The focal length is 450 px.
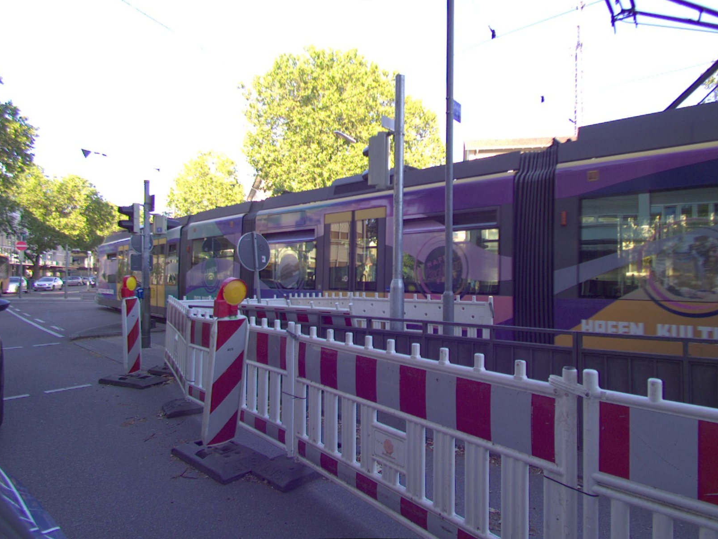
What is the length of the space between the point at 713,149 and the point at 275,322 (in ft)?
17.6

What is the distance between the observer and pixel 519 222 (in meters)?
6.02

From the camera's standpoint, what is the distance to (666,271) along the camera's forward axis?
4973 millimetres

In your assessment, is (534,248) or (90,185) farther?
(90,185)

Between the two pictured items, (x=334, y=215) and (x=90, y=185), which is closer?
(x=334, y=215)

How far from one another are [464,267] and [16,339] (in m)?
10.8

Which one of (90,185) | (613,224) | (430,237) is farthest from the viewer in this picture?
(90,185)

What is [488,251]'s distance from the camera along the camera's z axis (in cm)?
638

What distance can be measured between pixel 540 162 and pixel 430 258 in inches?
81.3

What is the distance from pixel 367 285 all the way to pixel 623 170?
13.9ft

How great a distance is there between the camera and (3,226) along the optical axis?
6142cm

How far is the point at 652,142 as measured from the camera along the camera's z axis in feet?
17.2

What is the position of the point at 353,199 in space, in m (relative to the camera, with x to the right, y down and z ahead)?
(-0.09, -1.25, 8.18)

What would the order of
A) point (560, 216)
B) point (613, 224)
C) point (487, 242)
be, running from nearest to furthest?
point (613, 224) → point (487, 242) → point (560, 216)

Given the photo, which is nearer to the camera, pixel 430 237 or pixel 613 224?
pixel 613 224

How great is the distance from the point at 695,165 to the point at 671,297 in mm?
1447

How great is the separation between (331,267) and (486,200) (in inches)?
129

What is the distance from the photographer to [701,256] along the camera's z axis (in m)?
4.84

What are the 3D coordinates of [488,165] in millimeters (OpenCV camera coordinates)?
(1951, -1528, 6706)

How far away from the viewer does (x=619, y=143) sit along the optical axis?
553cm

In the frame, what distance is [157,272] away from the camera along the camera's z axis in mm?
14154

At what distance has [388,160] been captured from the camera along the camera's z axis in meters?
4.96

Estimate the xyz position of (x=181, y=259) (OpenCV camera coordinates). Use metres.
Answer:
(-5.08, -0.28, 12.93)
